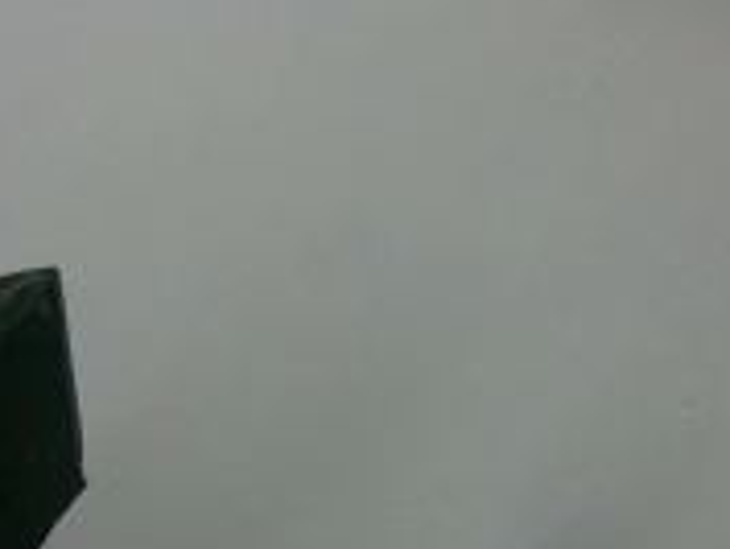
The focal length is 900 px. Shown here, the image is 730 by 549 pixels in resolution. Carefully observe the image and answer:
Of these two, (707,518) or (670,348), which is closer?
(707,518)

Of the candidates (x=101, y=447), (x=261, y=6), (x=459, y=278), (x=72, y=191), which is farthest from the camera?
(x=261, y=6)

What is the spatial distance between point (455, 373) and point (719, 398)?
58 mm

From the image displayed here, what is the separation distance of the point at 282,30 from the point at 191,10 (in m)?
0.037

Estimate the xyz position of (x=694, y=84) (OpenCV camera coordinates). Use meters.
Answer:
(0.104, -0.060, 0.273)

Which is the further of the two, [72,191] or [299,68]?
[299,68]

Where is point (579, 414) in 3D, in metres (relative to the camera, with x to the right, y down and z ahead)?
(0.046, 0.030, 0.192)

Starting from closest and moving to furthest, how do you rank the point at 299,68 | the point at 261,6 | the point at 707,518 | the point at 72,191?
the point at 707,518 < the point at 72,191 < the point at 299,68 < the point at 261,6

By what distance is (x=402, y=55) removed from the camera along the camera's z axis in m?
0.292

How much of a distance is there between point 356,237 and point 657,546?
10.6cm

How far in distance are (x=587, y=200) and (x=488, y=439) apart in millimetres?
81

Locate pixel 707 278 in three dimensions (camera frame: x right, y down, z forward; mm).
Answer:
(85, 1, 216)

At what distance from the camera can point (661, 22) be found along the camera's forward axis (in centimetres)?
29.9

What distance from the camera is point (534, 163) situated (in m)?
0.250

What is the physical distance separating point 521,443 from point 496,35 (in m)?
0.161

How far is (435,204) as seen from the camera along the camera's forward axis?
241 millimetres

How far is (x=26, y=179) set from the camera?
0.841 feet

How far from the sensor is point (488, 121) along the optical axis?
0.868 feet

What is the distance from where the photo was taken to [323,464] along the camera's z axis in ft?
0.614

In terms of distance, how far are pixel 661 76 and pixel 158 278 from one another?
6.57 inches

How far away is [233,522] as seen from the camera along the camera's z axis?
0.590 feet

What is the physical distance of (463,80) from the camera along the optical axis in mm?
281

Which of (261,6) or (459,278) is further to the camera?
(261,6)
